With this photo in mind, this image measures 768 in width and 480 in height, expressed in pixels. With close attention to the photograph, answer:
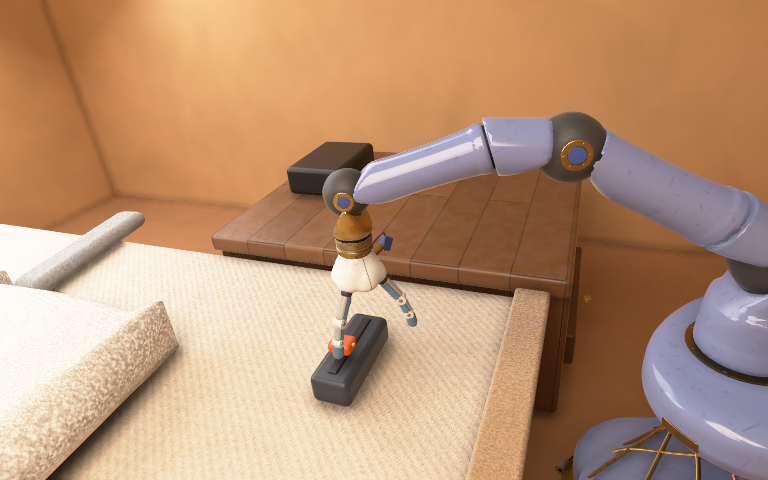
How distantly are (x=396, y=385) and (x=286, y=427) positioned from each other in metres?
0.247

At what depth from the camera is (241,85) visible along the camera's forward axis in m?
2.708

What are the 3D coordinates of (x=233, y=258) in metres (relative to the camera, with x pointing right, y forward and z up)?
(-0.505, 1.646, -0.062)

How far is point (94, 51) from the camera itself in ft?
9.755

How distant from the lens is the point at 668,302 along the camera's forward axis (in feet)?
6.390

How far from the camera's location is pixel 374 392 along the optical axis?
1.062m

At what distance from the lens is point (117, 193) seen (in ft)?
11.563

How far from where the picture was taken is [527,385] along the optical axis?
1.003 metres

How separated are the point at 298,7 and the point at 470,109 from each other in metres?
0.972

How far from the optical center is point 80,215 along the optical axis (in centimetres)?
325.5

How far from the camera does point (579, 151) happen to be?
24.95 inches

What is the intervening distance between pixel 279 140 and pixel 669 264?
6.809 feet

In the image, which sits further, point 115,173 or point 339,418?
point 115,173

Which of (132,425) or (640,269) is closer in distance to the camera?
(132,425)

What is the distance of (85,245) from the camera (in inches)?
66.32

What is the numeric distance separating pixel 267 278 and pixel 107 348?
0.536 m

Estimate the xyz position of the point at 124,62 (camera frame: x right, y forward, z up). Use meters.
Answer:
(-1.551, 2.930, 1.061)

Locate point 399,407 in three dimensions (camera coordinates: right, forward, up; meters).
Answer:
(0.032, 1.020, -0.349)

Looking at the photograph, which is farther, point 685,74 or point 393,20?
point 393,20

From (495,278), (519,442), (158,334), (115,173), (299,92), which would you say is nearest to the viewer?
(519,442)

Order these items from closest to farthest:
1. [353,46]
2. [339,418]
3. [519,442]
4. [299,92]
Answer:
1. [519,442]
2. [339,418]
3. [353,46]
4. [299,92]

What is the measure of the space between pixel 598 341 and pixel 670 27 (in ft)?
4.039

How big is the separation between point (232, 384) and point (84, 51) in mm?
2821
